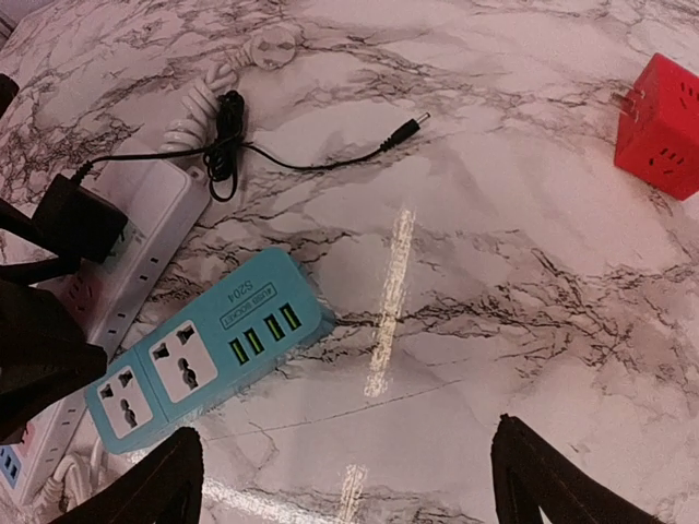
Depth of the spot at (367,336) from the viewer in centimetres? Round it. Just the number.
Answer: 20
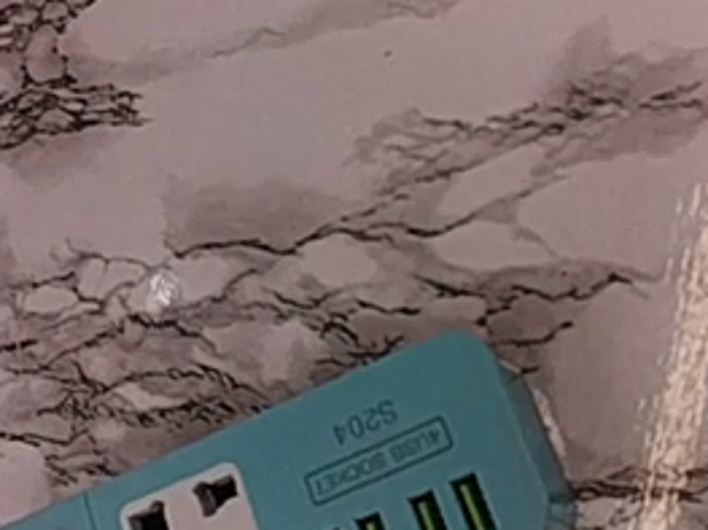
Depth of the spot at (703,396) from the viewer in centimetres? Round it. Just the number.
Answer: 20
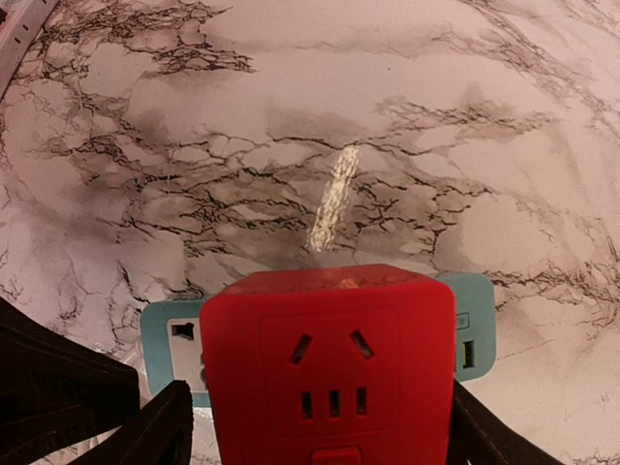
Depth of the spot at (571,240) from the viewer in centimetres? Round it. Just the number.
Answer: 16
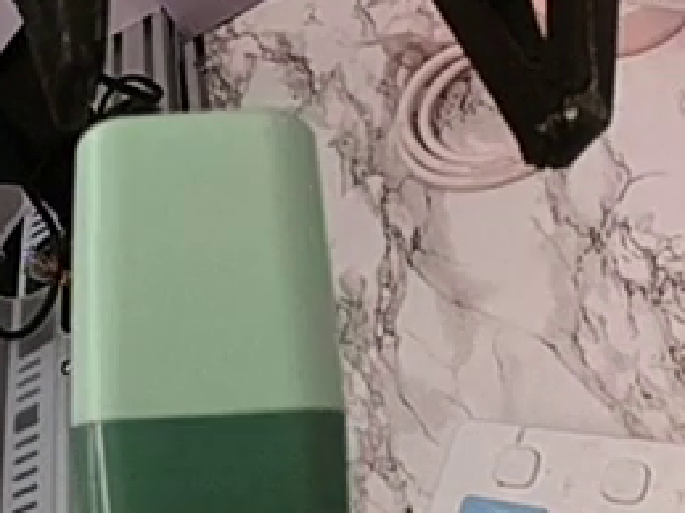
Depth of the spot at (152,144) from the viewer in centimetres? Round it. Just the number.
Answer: 9
